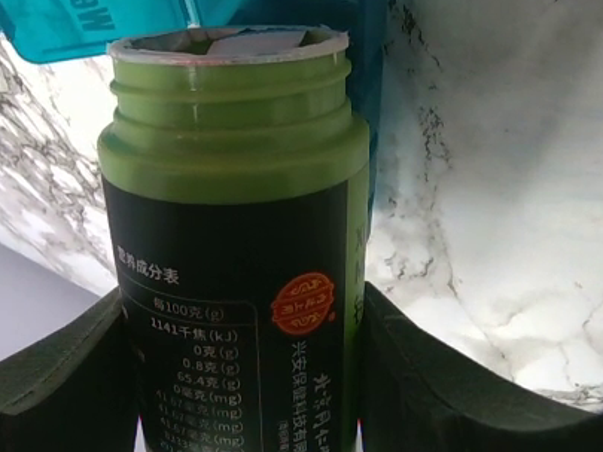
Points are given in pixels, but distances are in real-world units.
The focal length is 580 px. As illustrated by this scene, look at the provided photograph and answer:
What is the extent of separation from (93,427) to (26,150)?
11.02 inches

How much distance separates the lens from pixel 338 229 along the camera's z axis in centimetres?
10.2

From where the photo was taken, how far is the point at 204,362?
104 millimetres

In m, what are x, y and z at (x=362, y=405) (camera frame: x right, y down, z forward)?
(0.011, 0.032, 0.104)

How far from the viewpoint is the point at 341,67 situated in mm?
97

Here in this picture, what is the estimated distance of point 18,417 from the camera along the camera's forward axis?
0.06m

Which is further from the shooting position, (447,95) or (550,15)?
(447,95)

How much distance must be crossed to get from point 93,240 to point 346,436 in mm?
338

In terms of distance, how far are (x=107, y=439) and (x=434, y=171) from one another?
112mm

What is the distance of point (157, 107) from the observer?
0.09 metres

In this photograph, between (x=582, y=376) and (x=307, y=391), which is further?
(x=582, y=376)

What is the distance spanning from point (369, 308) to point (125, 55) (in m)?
0.06

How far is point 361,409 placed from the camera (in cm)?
10.4

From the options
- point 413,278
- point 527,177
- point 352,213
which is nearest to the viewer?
point 352,213

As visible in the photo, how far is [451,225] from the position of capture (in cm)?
18.5

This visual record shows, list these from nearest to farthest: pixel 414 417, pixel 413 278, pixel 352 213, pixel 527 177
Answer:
pixel 414 417
pixel 352 213
pixel 527 177
pixel 413 278

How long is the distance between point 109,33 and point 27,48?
0.02 m

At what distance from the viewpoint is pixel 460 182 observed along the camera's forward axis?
16.5cm

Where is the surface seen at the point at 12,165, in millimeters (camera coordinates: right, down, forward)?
(-183, -38, 360)

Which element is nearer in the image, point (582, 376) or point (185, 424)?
point (185, 424)

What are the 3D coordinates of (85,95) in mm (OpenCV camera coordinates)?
(-87, -52, 230)

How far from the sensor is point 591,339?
0.20 meters

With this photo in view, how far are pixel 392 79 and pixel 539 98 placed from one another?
3.4 cm
